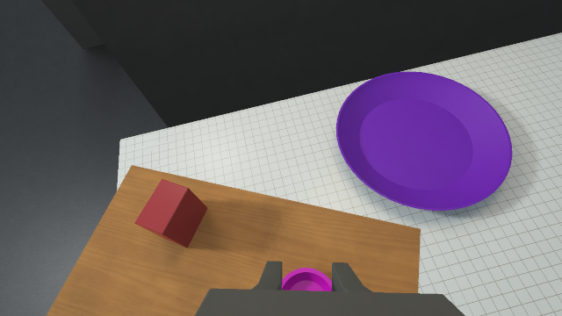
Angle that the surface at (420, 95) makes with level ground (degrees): 28°
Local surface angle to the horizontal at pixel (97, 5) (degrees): 90°
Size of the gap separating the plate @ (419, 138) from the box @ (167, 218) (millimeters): 206 mm
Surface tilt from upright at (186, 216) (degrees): 0°
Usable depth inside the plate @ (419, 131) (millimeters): 23 mm
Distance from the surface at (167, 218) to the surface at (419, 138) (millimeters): 371 mm
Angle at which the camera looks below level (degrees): 61°
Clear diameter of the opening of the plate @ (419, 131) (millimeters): 232 mm
